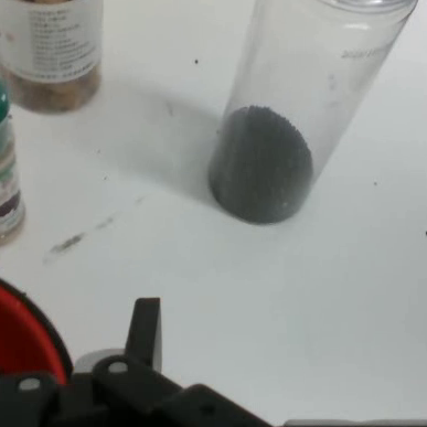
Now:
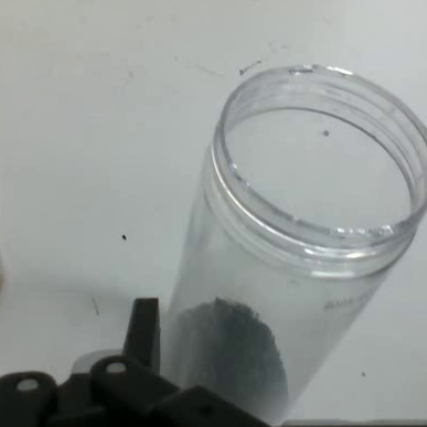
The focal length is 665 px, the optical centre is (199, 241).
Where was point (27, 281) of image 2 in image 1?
[118, 84]
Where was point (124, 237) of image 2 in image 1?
[196, 62]
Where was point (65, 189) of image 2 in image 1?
[152, 19]
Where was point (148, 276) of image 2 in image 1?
[213, 93]
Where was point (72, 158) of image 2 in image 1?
out of view
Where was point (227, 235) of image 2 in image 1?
out of view
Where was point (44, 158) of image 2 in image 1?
out of view
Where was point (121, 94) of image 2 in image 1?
out of view
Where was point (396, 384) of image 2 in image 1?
[401, 194]
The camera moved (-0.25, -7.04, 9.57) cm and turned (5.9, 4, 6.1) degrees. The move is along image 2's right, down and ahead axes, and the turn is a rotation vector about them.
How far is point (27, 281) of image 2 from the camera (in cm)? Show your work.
Same point in image 1: (118, 84)
Lens distortion: small
Without the rotation = (118, 84) rotated by (-5.9, -4, -6.1) degrees = (60, 165)
Disparity in y = 165 - 281 = -116 px
Pixels from centre = 165 - 241 = -76 px
Depth = (focal length · move down - pixels from centre · move ahead) / disparity = (665 · (-7.04) - (-76) · 9.57) / (-116) = (-4681.6 - (-727.32)) / (-116) = -3954.28 / (-116) = 34.1 cm
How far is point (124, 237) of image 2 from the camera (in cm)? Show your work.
Same point in image 1: (196, 62)
Lens distortion: small
Without the rotation = (196, 62) rotated by (-5.9, -4, -6.1) degrees = (135, 137)
Disparity in y = 137 - 237 = -100 px
Pixels from centre = 137 - 241 = -104 px
Depth = (focal length · move down - pixels from centre · move ahead) / disparity = (665 · (-7.04) - (-104) · 9.57) / (-100) = (-4681.6 - (-995.28)) / (-100) = -3686.32 / (-100) = 36.9 cm
